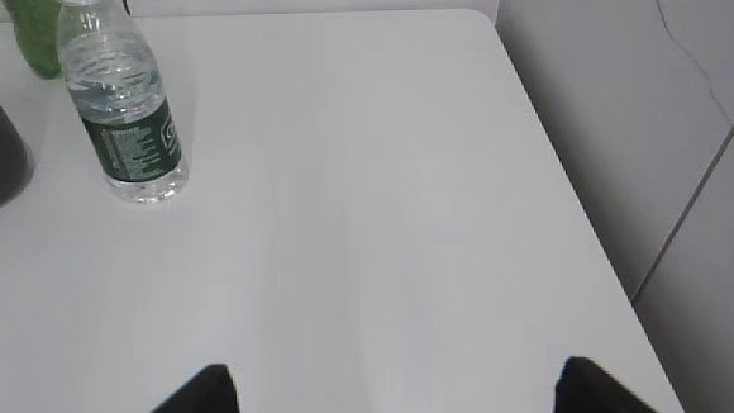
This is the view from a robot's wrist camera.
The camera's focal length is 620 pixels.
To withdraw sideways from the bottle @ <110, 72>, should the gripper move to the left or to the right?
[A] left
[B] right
[B] right

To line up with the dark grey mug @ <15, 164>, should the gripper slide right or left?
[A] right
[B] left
[B] left

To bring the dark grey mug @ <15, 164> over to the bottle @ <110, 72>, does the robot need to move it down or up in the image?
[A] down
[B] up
[B] up

